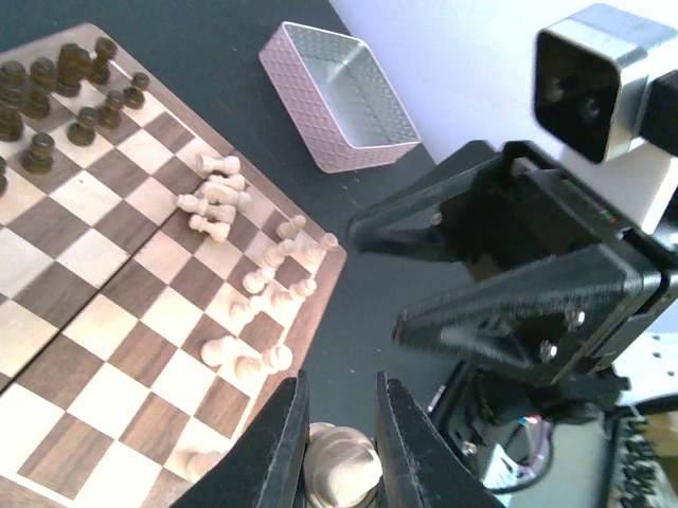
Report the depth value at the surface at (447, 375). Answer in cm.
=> 48 cm.
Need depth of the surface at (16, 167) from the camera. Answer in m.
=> 0.24 m.
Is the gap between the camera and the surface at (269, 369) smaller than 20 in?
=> Yes.
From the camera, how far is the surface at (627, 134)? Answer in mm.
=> 137 mm.
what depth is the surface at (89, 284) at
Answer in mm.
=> 242 mm.
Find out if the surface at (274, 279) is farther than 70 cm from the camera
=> No.
